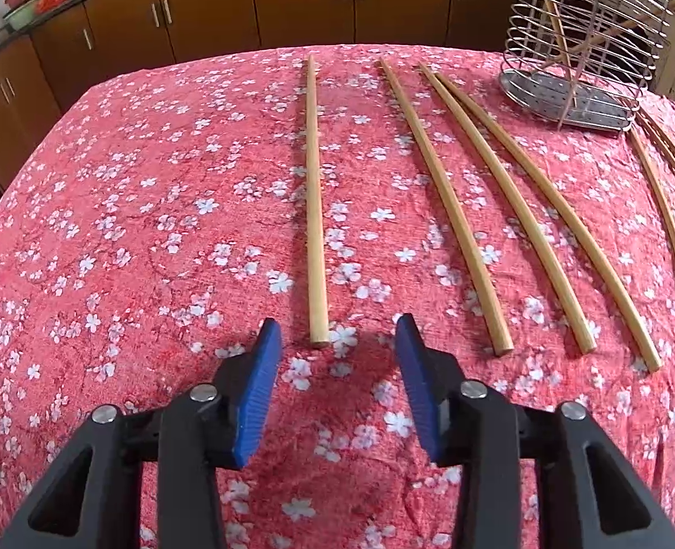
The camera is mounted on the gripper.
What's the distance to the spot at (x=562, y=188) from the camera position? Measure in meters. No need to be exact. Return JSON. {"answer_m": 0.17}
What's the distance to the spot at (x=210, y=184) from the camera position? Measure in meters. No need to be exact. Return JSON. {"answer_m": 0.17}
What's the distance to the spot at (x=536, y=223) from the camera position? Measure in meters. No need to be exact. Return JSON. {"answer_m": 0.14}
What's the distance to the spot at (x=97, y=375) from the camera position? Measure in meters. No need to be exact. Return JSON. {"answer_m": 0.11}
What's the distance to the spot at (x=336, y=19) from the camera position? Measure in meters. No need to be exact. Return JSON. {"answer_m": 1.00}
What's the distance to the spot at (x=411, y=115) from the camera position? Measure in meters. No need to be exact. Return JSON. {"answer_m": 0.20}
